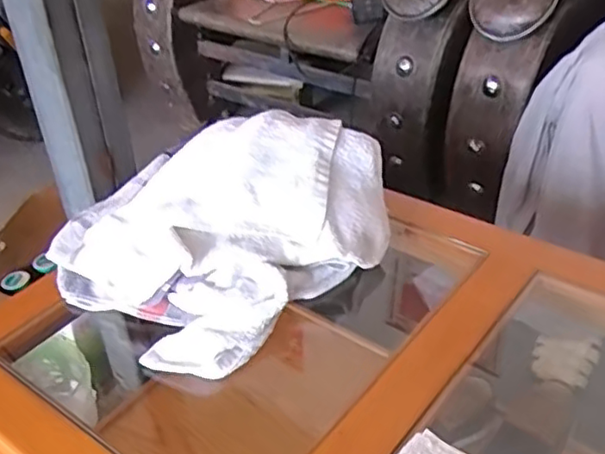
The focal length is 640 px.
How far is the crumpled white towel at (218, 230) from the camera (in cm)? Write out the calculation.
Endpoints: (76, 308), (338, 119)
True size ≈ 35.8 cm
Size in the image = √((338 − 76)² + (308 − 119)²) = 323 px
Distance from the camera = focal length × true size ÷ size in the image = 640 × 35.8 ÷ 323 = 70.9 cm
